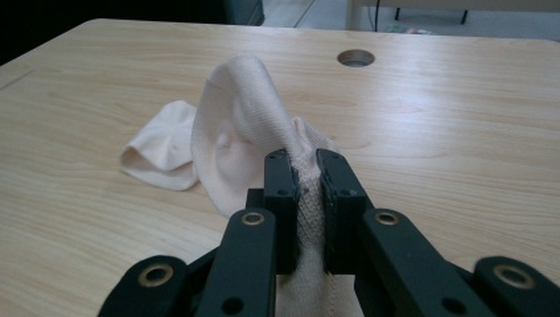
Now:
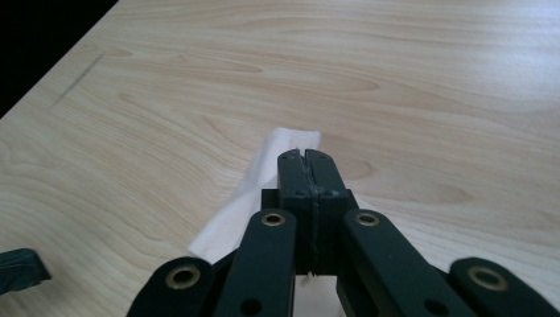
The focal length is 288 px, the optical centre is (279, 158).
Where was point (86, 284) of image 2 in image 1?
[10, 191]
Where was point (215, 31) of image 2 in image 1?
[131, 61]
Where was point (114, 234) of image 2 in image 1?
[37, 164]
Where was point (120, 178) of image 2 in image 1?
[46, 137]
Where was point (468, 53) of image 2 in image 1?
[271, 74]
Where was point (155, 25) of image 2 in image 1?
[83, 56]
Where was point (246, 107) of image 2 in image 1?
[146, 97]
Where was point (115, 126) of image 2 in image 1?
[43, 110]
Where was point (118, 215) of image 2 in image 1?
[42, 155]
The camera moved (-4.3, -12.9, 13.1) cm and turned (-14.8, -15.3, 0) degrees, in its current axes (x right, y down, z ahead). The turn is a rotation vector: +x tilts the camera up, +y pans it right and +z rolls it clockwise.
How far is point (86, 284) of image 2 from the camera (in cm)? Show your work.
In image 1: (10, 191)
Lens distortion: small
Corrected for the turn = (10, 191) rotated by (14.8, 15.3, 0) degrees = (127, 117)
Shift in y = 117 − 284 = -167 px
Pixels from centre = 117 − 158 = -41 px
Depth = (focal length × move down − pixels from centre × move ahead) ÷ shift = (288 × (-12.9) − (-41) × 13.1) ÷ (-167) = (-3715.2 − (-537.1)) ÷ (-167) = -3178.1 ÷ (-167) = 19.0 cm
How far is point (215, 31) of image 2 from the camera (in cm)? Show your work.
In image 1: (131, 61)
Lens distortion: small
Corrected for the turn = (131, 61) rotated by (14.8, 15.3, 0) degrees = (207, -17)
Shift in y = -17 − 31 = -48 px
Pixels from centre = -17 − 158 = -175 px
Depth = (focal length × move down − pixels from centre × move ahead) ÷ shift = (288 × (-12.9) − (-175) × 13.1) ÷ (-48) = (-3715.2 − (-2292.5)) ÷ (-48) = -1422.7 ÷ (-48) = 29.6 cm
